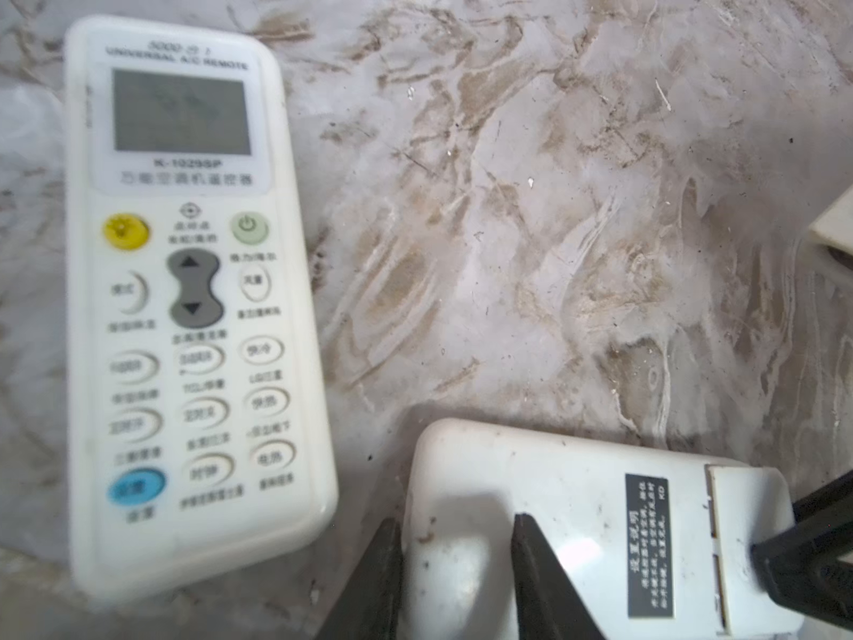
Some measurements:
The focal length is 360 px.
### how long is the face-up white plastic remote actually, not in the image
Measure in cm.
approximately 13.0 cm

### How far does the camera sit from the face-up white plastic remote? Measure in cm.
approximately 7.6 cm

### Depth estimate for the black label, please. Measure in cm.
approximately 10.9 cm

